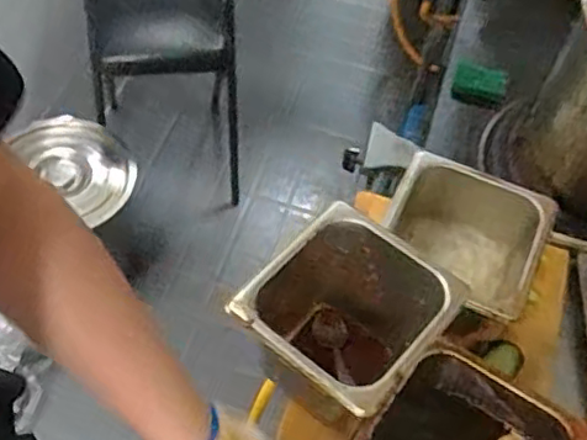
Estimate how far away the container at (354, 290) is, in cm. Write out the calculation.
Endpoints: (403, 241), (279, 385)
Physical size ≈ 18.8 cm
Size in the image = √((403 − 279)² + (385 − 241)²) = 190 px
Focal length ≈ 710 px
Depth = focal length × physical size ÷ size in the image = 710 × 18.8 ÷ 190 = 70.3 cm
